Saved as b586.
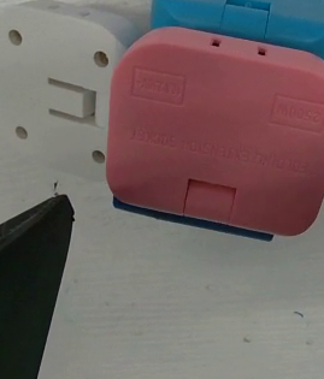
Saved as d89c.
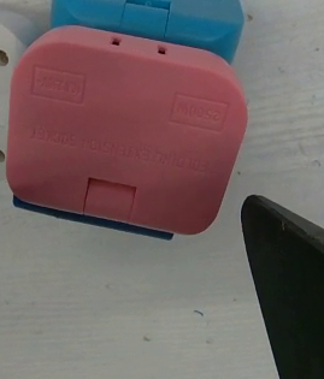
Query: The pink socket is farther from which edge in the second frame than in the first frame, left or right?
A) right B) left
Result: A)
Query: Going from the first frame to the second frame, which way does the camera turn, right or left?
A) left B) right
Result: B)
